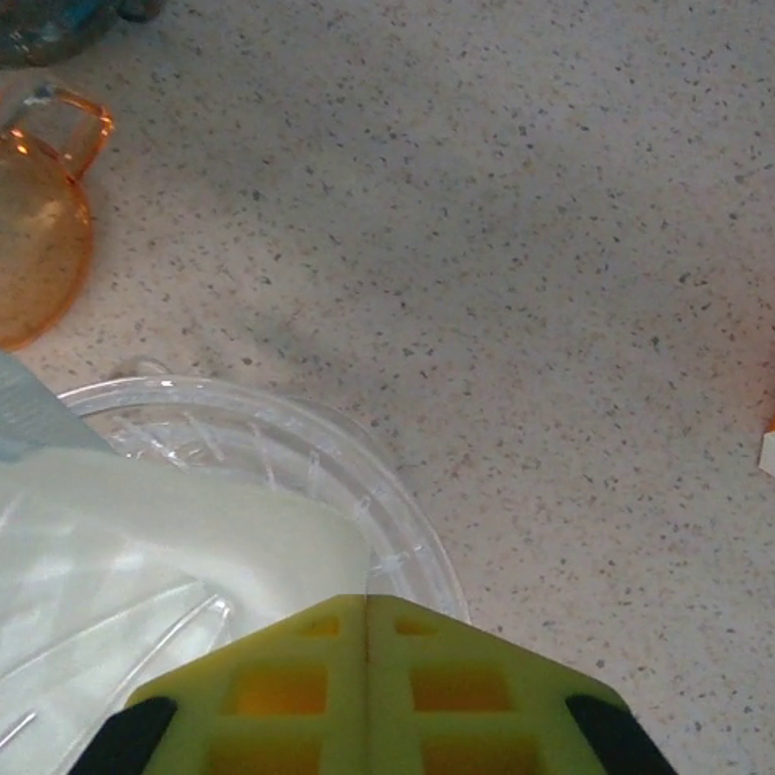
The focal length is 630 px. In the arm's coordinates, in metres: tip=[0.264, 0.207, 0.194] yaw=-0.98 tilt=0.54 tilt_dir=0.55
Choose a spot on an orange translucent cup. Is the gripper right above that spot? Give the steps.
Orange translucent cup: pixel (2, 267)
Where the gripper would land: (357, 505)
Gap right in the picture ≈ -0.155 m
Gap up in the picture ≈ 0.105 m
Picture right, in the arm's axes = (cos(yaw), sin(yaw)) = (cos(-0.98), sin(-0.98)) = (0.557, -0.830)
Picture up, in the arm's axes = (-sin(yaw), cos(yaw)) = (0.830, 0.557)
Move = gap right * picture right + gap up * picture up = -0.155 * (0.557, -0.830) + 0.105 * (0.830, 0.557) = (0.001, 0.187) m
Goal = tip + move = (0.264, 0.207) + (0.001, 0.187) = (0.265, 0.394) m
Length of the move = sqrt(0.001^2 + 0.187^2) = 0.187 m
Lined up (within 0.02 m)? 0.187 >= 0.02, so no
